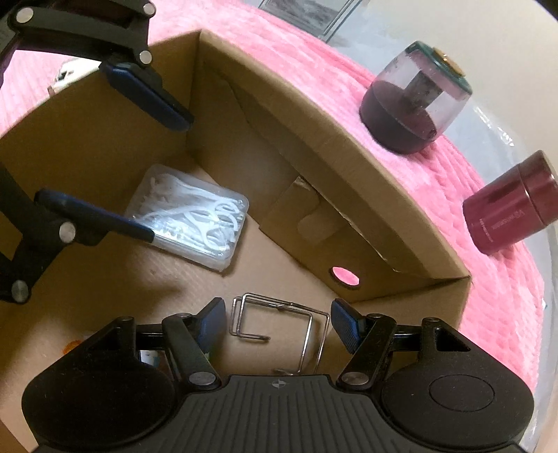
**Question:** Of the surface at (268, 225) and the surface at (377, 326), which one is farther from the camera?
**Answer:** The surface at (268, 225), it's more distant.

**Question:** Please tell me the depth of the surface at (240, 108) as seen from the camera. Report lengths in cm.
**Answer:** 13.5 centimetres or so.

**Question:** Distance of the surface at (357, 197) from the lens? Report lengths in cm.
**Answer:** Estimated at 12.7 centimetres.

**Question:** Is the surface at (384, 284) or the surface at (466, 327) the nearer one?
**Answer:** The surface at (384, 284) sits closer.

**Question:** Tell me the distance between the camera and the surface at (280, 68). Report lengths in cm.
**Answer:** The depth is 32.7 centimetres.

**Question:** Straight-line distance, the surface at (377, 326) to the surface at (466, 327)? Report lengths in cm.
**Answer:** I get 28.9 centimetres.

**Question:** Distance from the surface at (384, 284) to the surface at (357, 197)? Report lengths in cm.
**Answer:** Straight line: 7.3 centimetres.

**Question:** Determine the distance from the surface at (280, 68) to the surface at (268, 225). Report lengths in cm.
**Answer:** Just about 27.0 centimetres.

